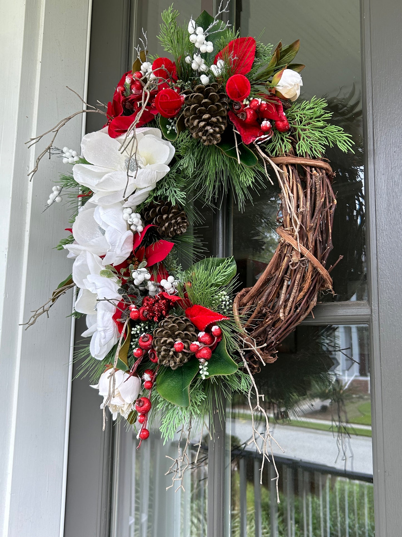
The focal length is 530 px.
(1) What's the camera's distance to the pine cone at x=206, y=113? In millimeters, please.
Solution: 639 millimetres.
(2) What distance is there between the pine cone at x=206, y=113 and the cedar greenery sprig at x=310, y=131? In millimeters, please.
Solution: 128 millimetres.
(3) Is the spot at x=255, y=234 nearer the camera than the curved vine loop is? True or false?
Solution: False.
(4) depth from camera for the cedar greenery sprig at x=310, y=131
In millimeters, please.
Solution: 636 millimetres.
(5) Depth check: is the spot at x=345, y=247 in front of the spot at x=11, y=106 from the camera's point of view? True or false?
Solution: True.
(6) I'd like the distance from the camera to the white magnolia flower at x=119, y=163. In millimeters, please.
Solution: 712 millimetres.
